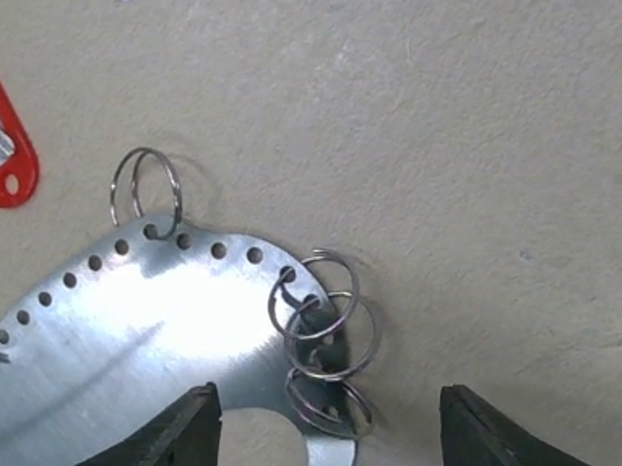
The photo places the surface at (617,0) at a depth of 15cm.
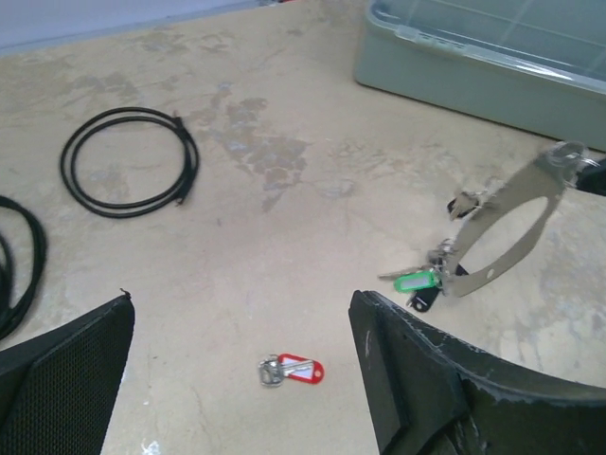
The photo places the surface at (279,99) at a depth of 55cm.
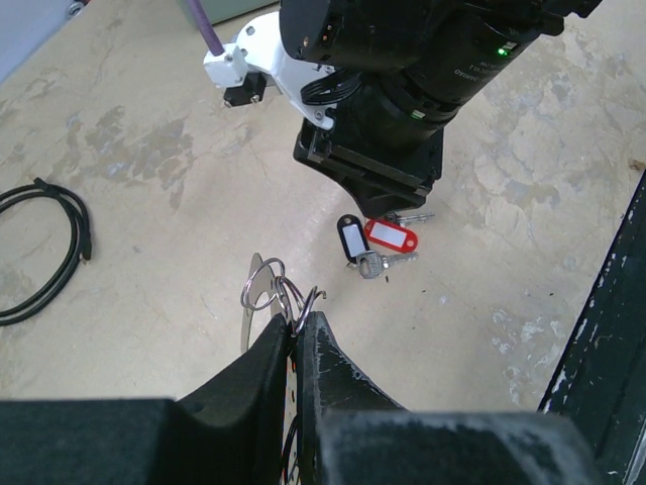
The photo places the surface at (155,95) at a depth of 51cm.
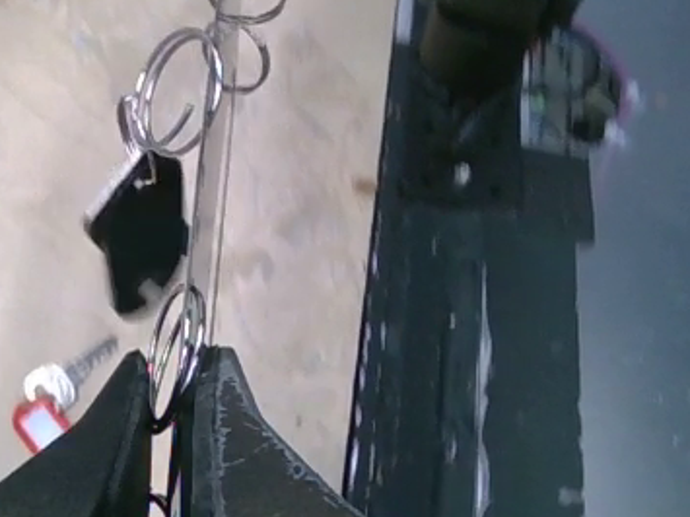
The photo places the surface at (469,492) at a depth of 41cm.
